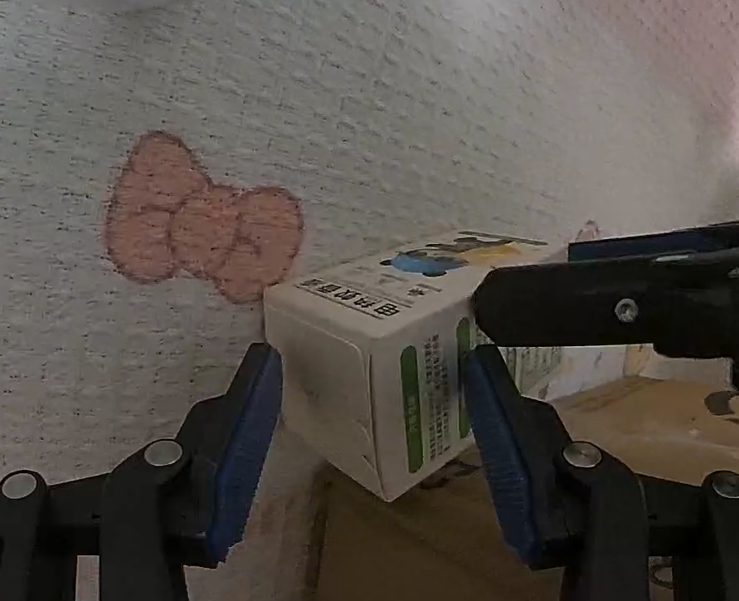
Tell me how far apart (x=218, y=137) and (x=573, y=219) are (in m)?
0.174

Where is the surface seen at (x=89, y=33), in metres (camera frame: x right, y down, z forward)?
(-0.063, -0.056, 0.088)

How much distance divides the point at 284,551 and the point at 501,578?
0.083 metres

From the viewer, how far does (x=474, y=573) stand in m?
0.113

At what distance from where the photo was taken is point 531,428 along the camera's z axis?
0.090 m

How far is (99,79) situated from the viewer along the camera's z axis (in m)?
0.094

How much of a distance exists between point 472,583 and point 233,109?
0.435ft

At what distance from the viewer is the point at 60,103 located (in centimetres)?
9.0

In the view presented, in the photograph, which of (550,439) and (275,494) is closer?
(550,439)

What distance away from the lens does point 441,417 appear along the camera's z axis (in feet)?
0.423

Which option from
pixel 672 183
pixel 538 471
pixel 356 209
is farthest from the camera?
pixel 672 183

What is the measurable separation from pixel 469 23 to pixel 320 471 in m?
0.162

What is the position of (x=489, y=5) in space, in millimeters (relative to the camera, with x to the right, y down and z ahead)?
(44, -107, 160)

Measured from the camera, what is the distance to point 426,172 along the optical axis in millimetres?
163

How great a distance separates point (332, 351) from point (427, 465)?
0.041 metres

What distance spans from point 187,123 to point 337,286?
0.185ft

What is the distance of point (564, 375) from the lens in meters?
0.266

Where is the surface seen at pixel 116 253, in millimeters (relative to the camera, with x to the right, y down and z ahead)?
(-59, -9, 108)

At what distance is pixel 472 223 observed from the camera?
182 mm

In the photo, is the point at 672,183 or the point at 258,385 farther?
the point at 672,183

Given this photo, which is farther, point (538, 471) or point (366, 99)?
point (366, 99)

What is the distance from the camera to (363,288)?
13.3cm

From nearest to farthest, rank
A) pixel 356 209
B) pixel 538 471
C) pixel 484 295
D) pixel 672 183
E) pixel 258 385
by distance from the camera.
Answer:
pixel 538 471 < pixel 258 385 < pixel 484 295 < pixel 356 209 < pixel 672 183
